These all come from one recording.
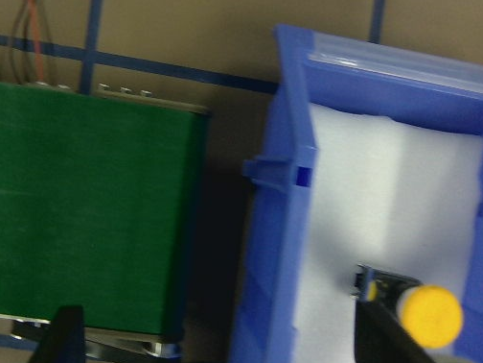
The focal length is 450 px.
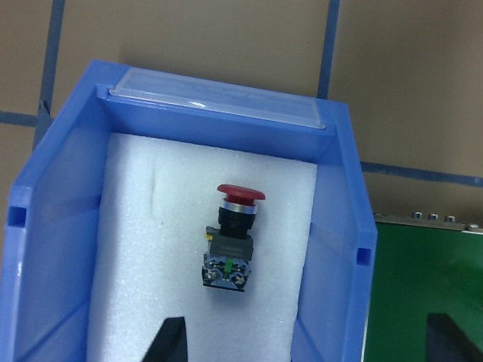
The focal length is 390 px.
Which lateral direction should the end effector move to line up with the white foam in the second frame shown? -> left
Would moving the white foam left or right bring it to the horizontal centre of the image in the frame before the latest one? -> left
